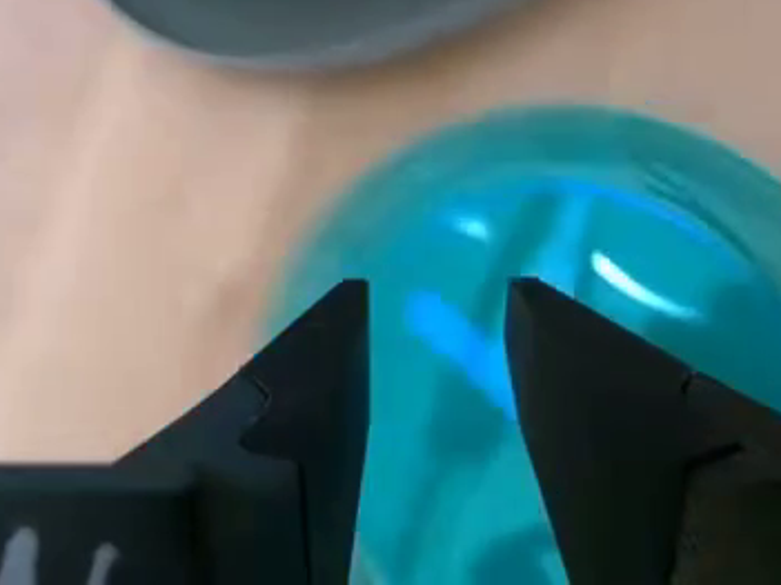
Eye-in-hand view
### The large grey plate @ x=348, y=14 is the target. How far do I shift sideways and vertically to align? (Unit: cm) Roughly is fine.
left: 2 centimeters, up: 3 centimeters

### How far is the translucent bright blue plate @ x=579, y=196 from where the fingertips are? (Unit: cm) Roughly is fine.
approximately 9 centimeters

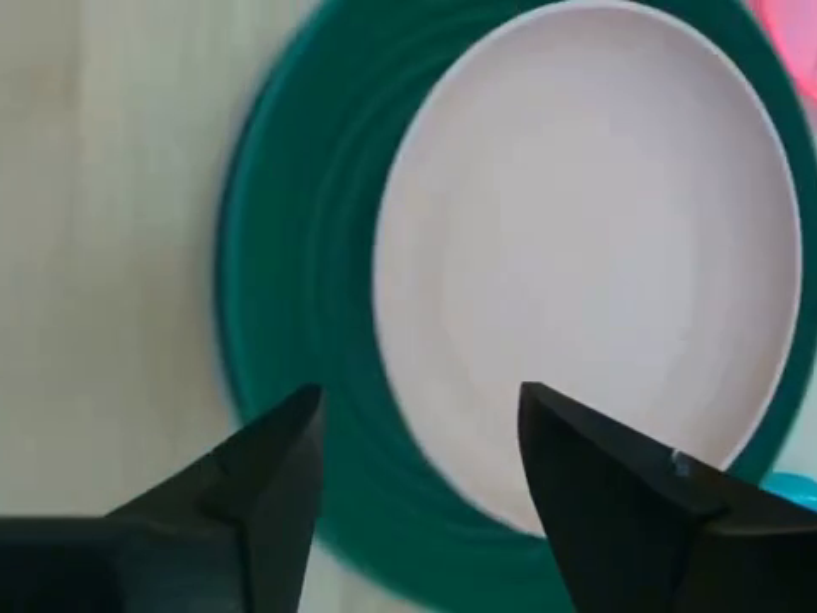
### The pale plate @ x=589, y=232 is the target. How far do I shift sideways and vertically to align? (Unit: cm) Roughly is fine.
right: 8 centimeters, up: 1 centimeter

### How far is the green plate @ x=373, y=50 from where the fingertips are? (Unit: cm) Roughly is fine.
approximately 13 centimeters

